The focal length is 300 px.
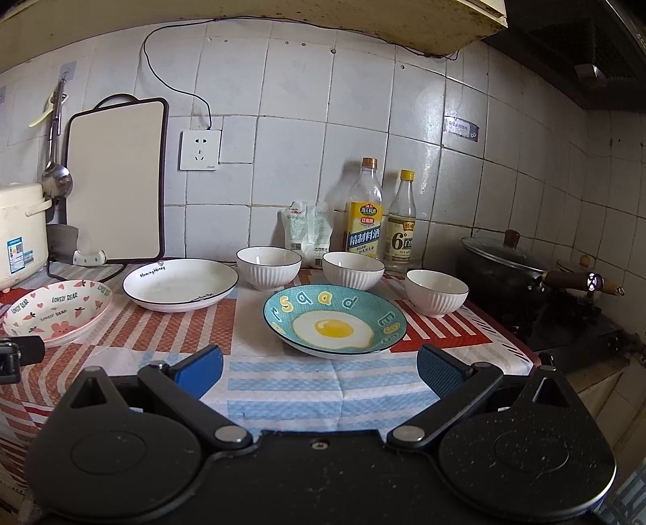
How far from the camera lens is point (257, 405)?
0.937ft

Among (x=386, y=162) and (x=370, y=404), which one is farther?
(x=386, y=162)

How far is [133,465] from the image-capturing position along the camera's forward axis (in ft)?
0.134

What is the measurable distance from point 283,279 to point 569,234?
1.139 metres

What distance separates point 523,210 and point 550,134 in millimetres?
315

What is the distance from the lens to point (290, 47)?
0.529 m

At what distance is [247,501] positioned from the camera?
39 mm

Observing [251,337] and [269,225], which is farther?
[269,225]

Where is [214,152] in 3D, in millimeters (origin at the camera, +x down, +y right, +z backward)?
(-278, -226, -589)

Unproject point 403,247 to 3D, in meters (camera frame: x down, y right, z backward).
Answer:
(-0.075, 0.199, -0.679)

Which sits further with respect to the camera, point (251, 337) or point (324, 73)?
point (324, 73)

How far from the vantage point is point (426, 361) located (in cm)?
12.2

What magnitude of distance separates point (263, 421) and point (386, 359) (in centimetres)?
17.5

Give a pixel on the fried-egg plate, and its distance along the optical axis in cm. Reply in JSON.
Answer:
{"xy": [335, 319], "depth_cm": 45.1}

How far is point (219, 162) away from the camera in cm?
60.4

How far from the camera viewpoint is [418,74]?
1.961 ft

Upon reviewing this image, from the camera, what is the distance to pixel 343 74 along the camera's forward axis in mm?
575

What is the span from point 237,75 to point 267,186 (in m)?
0.275
